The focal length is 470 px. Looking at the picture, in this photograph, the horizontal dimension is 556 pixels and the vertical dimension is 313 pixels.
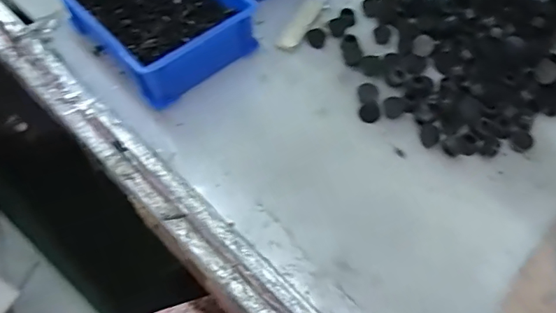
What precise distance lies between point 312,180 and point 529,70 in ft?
0.898

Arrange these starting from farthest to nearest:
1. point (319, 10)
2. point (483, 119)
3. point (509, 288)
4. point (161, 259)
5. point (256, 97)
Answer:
point (161, 259) → point (319, 10) → point (256, 97) → point (483, 119) → point (509, 288)

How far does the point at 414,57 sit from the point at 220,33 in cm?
22.3

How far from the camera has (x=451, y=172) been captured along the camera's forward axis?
1.519ft

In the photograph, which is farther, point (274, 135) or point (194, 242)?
point (274, 135)

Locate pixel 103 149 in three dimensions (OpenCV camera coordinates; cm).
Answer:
(-16.9, -0.9, 50.3)

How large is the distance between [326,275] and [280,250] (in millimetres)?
48

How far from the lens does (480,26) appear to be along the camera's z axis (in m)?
0.538

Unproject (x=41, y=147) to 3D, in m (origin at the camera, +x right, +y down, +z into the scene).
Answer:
(-0.614, -0.029, 1.374)

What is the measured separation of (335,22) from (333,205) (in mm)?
248

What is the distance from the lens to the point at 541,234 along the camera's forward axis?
0.418m

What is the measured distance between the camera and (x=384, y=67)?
0.539 meters

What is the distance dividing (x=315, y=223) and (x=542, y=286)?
0.209 meters

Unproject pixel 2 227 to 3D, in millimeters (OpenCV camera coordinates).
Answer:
(-559, 142, 1094)

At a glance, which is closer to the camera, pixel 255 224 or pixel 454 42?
pixel 255 224

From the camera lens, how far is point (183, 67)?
504mm

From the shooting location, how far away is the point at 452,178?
45.9 cm

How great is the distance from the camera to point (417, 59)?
1.758 feet

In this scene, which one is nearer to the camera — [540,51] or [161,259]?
[540,51]

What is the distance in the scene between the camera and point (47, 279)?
1.047m

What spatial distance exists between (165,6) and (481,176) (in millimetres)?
398

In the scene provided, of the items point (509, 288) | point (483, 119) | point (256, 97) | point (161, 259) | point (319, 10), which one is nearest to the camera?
point (509, 288)

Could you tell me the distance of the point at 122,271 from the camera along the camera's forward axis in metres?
1.623
